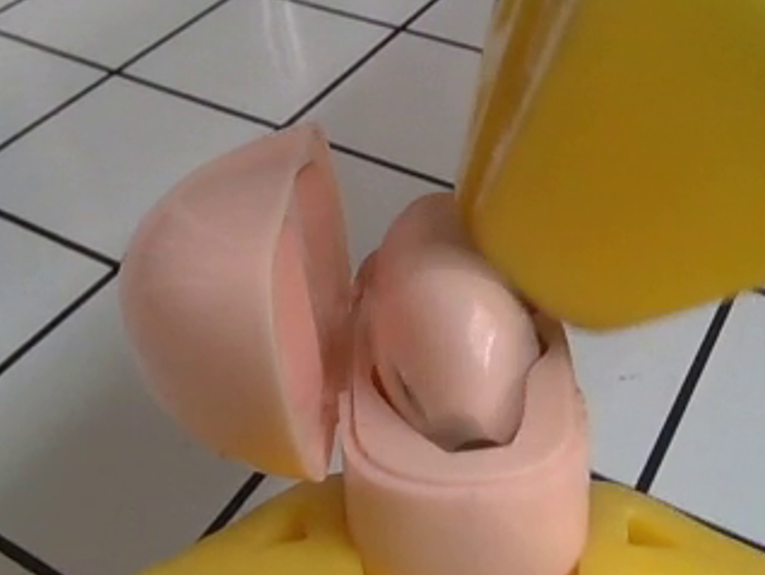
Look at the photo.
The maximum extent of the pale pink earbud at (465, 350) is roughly 1.9 centimeters.
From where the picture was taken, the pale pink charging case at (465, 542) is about 7.0 centimeters away.
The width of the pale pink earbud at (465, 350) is 1.3 centimeters.
